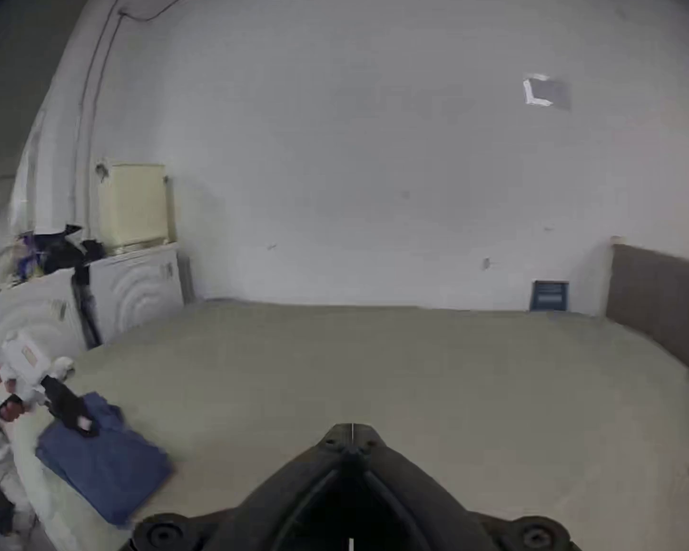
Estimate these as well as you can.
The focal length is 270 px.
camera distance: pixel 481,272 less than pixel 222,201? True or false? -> true
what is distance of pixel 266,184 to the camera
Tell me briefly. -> 126.0cm.
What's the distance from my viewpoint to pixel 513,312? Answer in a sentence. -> The camera is 94.3cm from pixel 513,312.
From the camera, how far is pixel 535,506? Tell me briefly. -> Around 19.8cm.
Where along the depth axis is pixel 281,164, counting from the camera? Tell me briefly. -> Close to 121.8cm.
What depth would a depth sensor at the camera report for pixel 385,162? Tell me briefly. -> Depth: 107.3cm.
